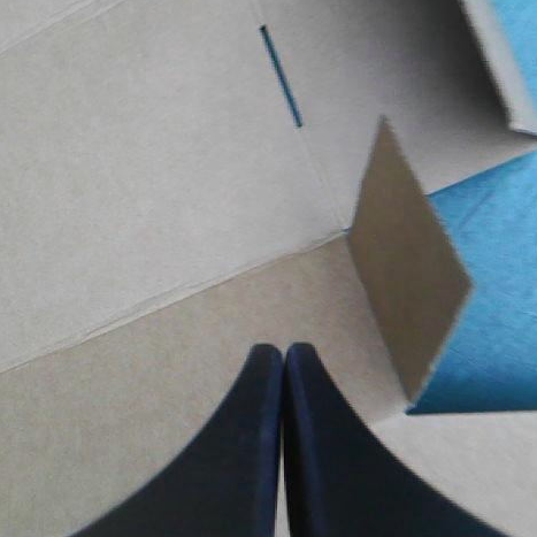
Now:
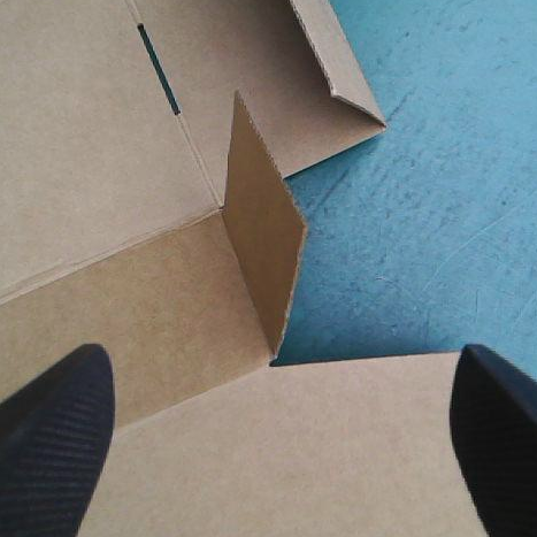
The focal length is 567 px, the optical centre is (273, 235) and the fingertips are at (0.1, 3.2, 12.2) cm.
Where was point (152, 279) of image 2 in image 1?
[272, 308]
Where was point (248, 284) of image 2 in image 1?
[379, 321]
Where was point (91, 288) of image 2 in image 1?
[210, 313]
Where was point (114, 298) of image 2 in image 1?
[233, 326]
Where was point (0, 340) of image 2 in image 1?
[121, 365]
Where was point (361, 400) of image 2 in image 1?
[508, 454]
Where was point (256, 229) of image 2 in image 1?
[397, 267]
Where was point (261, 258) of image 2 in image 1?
[401, 299]
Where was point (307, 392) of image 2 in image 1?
[447, 443]
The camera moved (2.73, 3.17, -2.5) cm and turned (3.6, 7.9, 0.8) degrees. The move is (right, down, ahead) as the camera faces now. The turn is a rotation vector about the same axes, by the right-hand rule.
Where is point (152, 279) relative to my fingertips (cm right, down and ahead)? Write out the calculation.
In image 1: (272, 308)
Lens distortion: small
Corrected for the turn = (272, 308) rotated by (-3.6, -7.9, -0.8) degrees = (194, 346)
Disparity in y = 346 - 279 = 67 px
Pixels from centre = 346 - 235 = 111 px
Depth = (focal length · move down - pixels from centre · move ahead) / disparity = (567 · 3.17 - 111 · (-2.5)) / 67 = (1797.39 - (-277.5)) / 67 = 2074.89 / 67 = 31.0 cm
Right of the camera = (x - centre x) · depth / focal length = (152 - 273) · 31.0 / 567 = -6.6 cm
Down from the camera = (y - centre y) · depth / focal length = (279 - 235) · 31.0 / 567 = 2.4 cm
Offset = (right, down, depth) - fingertips = (-6.6, 2.4, 31.0) - (0.1, 3.2, 12.2) = (-6.7, -0.8, 18.8) cm
Between the fingers? no
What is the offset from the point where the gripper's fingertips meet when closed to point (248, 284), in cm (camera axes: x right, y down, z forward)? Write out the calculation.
In image 1: (379, 321)
Lens distortion: small
Corrected for the turn = (379, 321) rotated by (-3.6, -7.9, -0.8) degrees = (302, 355)
Disparity in y = 355 - 284 = 71 px
Pixels from centre = 355 - 235 = 120 px
Depth = (focal length · move down - pixels from centre · move ahead) / disparity = (567 · 3.17 - 120 · (-2.5)) / 71 = (1797.39 - (-300)) / 71 = 2097.39 / 71 = 29.5 cm
Right of the camera = (x - centre x) · depth / focal length = (248 - 273) · 29.5 / 567 = -1.3 cm
Down from the camera = (y - centre y) · depth / focal length = (284 - 235) · 29.5 / 567 = 2.5 cm
Offset = (right, down, depth) - fingertips = (-1.3, 2.5, 29.5) - (0.1, 3.2, 12.2) = (-1.4, -0.7, 17.3) cm
Between the fingers? no
